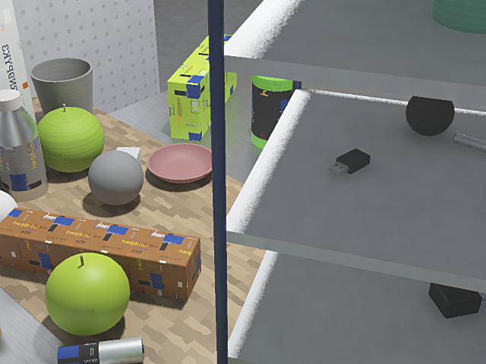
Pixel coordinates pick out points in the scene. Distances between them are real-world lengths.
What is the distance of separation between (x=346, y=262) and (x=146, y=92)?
3.380 ft

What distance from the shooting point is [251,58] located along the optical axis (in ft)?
1.25

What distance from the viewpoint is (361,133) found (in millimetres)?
581

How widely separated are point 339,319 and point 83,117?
39.6 cm

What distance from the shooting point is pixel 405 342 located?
54.9 cm

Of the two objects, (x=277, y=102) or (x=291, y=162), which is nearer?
(x=291, y=162)

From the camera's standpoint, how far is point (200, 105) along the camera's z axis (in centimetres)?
84.2

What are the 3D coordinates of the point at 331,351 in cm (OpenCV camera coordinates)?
(7.6, 14.6, 54.0)

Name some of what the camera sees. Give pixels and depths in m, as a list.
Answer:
- cup (63, 89): 0.802 m
- battery (103, 353): 0.527 m

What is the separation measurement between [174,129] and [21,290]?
329 mm

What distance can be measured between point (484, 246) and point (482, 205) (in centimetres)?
5.2

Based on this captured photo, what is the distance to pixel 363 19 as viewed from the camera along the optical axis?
439mm

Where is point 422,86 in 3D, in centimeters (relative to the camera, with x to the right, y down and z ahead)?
(10.2, -5.5, 35.8)

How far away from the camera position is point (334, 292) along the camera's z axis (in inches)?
23.64

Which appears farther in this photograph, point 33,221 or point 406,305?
point 33,221

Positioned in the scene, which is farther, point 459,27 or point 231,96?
point 231,96

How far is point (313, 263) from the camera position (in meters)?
0.64

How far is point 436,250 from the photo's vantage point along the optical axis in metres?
0.44
